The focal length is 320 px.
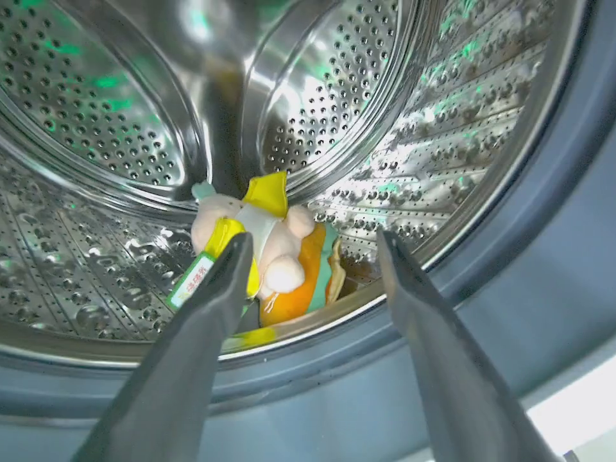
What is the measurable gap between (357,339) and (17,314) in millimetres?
187

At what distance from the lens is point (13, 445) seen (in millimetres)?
126

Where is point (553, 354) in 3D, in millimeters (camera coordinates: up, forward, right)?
(-53, 127, 105)

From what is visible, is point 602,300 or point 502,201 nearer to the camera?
point 602,300

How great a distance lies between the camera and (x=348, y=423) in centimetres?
16.3

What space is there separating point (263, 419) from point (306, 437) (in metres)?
0.026

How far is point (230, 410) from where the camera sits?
17.9 cm

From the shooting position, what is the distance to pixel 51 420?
0.143 m

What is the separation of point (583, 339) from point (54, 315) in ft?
0.865

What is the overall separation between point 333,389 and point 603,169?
0.551ft

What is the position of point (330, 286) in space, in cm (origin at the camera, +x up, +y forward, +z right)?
(-4.8, 27.0, 1.8)

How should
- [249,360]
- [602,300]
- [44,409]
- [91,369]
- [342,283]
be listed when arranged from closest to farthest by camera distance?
[602,300]
[44,409]
[91,369]
[249,360]
[342,283]

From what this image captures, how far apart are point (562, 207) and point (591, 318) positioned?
4.9cm

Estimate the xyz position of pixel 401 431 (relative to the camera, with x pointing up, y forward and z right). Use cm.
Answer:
(-9.8, 15.0, 4.5)

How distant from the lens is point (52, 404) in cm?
14.8

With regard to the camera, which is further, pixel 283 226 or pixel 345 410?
pixel 283 226

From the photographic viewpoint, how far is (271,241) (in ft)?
0.886

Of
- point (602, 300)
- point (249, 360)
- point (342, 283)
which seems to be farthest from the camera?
point (342, 283)

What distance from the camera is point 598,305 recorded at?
0.116 metres

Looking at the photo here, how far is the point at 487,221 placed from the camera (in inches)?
6.82

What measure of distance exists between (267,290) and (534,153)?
214mm

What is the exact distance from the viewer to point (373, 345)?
188mm

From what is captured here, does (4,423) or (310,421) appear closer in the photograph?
(4,423)
